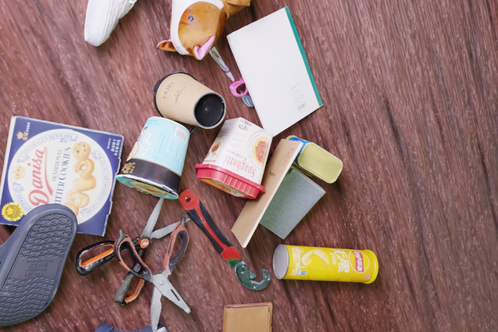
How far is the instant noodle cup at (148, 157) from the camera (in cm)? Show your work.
Edge pixels: (170, 119), (145, 193)
Physical size across the line of sight ≈ 13.5 cm
Size in the image = √((170 − 145)² + (193 − 119)²) = 78 px
Focal length ≈ 530 px
Depth = focal length × physical size / size in the image = 530 × 13.5 / 78 = 91.7 cm
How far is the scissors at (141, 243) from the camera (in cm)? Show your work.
Edge pixels: (75, 258), (164, 200)
Physical size across the line of sight ≈ 19.2 cm
Size in the image = √((164 − 75)² + (258 − 200)²) = 106 px
Depth = focal length × physical size / size in the image = 530 × 19.2 / 106 = 96.0 cm
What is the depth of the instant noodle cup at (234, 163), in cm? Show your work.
Edge pixels: (253, 123), (222, 191)
Physical size across the line of sight ≈ 13.7 cm
Size in the image = √((253 − 222)² + (191 − 123)²) = 75 px
Depth = focal length × physical size / size in the image = 530 × 13.7 / 75 = 96.8 cm
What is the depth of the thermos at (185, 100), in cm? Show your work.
Edge pixels: (153, 88), (225, 113)
Physical size across the line of sight ≈ 13.1 cm
Size in the image = √((225 − 153)² + (113 − 88)²) = 76 px
Depth = focal length × physical size / size in the image = 530 × 13.1 / 76 = 91.4 cm
